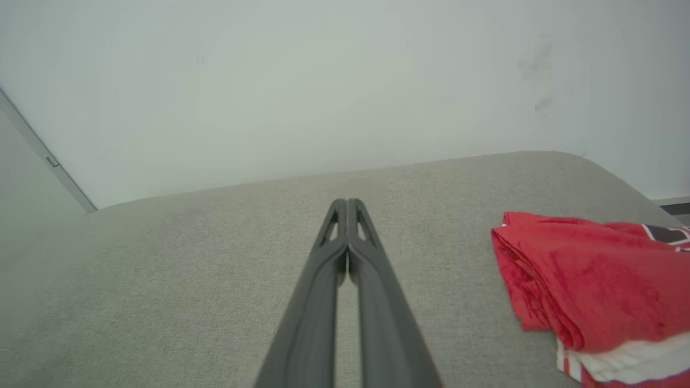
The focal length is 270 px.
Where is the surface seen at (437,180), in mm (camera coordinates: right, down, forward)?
(150, -17, 419)

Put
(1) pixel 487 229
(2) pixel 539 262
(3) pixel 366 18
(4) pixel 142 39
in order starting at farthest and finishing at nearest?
(4) pixel 142 39, (3) pixel 366 18, (1) pixel 487 229, (2) pixel 539 262

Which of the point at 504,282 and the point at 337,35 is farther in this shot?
the point at 337,35

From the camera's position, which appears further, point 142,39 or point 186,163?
point 186,163

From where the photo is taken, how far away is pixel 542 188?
0.359m

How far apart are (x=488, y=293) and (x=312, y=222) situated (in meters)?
0.229

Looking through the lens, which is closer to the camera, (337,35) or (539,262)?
(539,262)

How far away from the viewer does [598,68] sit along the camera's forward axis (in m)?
0.524

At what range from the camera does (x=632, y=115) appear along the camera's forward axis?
0.559 m

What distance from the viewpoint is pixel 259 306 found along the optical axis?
272 millimetres

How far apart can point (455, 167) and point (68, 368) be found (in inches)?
22.47

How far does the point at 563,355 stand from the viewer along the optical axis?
0.190 meters

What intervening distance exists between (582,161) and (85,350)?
28.96 inches

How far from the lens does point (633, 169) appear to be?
0.618 m

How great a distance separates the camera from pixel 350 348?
0.728 ft

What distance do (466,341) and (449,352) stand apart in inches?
0.67

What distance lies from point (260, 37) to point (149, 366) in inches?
23.45

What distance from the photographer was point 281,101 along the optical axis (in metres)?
0.630

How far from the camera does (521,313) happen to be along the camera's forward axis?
21.7 cm

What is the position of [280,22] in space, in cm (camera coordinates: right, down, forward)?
(-13.4, -35.4, 54.6)

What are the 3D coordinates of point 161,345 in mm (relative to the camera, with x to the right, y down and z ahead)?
(-185, 157, 258)

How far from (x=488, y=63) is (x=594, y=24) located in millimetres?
206

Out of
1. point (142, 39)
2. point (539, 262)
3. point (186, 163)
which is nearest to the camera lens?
point (539, 262)
